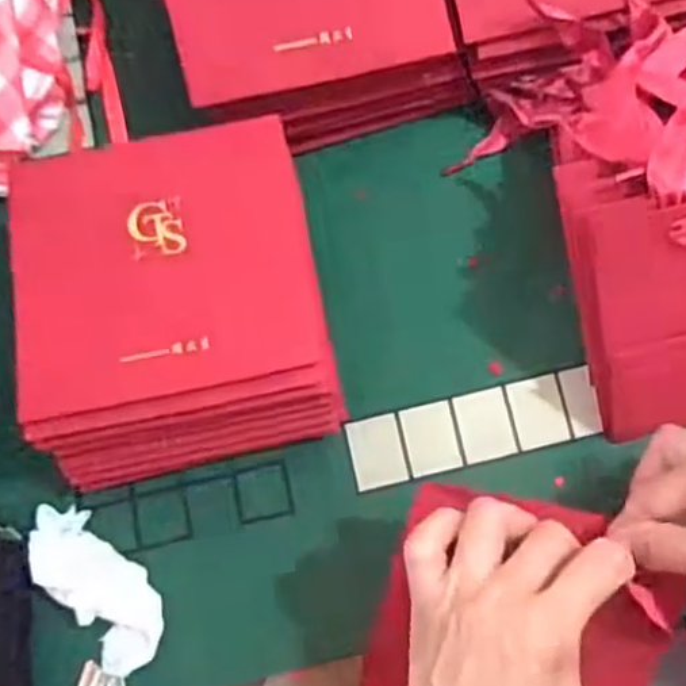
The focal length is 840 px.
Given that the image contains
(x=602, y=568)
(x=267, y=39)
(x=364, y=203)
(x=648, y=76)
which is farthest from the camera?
(x=364, y=203)

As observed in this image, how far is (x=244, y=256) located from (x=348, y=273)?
0.274ft

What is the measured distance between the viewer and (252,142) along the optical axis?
0.457 meters

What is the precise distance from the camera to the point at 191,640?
0.472 m

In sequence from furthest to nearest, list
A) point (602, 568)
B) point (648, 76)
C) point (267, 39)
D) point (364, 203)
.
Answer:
point (364, 203) → point (267, 39) → point (648, 76) → point (602, 568)

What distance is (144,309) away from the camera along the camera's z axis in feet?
1.416

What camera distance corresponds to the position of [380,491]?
0.468 meters

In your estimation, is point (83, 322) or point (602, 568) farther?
point (83, 322)

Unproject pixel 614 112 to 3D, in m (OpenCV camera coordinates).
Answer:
(0.138, -0.116, 0.414)

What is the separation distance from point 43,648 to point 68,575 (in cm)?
4.4

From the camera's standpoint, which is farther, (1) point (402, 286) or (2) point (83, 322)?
(1) point (402, 286)

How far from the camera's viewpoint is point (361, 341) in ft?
1.602

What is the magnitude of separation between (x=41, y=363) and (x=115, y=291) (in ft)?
0.154

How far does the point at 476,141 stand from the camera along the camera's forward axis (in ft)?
1.676

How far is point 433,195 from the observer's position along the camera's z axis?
0.514 metres

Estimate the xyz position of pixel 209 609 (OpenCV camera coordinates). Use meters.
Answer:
(-0.070, 0.147, 0.474)

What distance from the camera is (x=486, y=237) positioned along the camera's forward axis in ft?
1.639

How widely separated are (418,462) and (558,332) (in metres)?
0.109

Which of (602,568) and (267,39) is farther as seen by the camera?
(267,39)

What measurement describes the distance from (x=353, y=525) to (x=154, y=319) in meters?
0.151

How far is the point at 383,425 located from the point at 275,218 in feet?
0.413

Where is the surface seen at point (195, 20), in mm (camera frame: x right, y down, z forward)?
(-70, -163, 458)

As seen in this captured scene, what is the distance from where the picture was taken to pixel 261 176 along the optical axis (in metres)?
0.451
